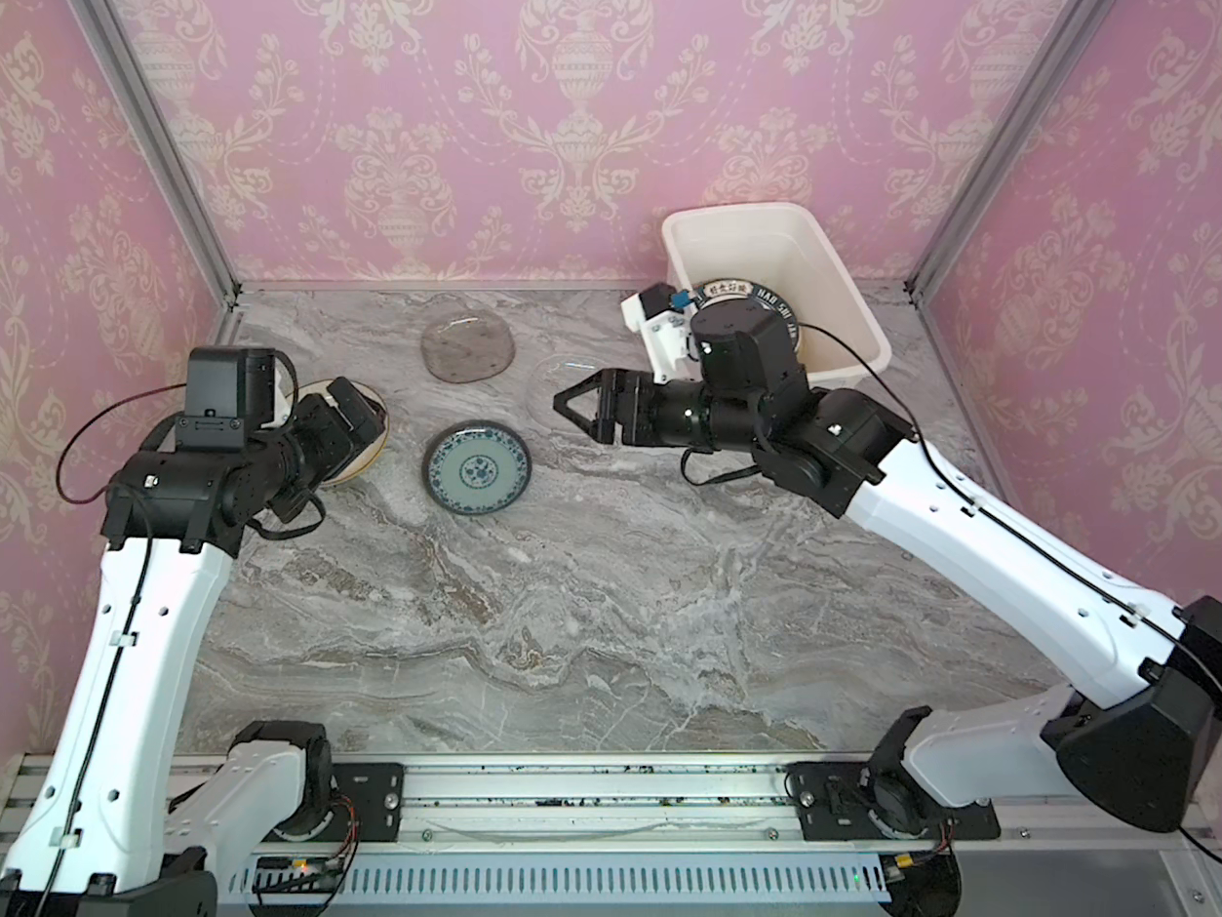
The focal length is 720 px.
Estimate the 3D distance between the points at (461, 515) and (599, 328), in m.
0.398
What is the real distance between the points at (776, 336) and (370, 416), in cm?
35.1
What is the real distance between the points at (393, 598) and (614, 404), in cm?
45.0
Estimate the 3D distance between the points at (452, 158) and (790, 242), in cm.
53.4
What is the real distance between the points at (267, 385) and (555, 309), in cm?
70.0
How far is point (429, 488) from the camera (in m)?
0.983
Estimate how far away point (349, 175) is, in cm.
110.5
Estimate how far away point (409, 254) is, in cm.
122.4
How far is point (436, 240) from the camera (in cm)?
120.0
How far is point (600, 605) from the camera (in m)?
0.891
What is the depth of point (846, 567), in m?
0.924
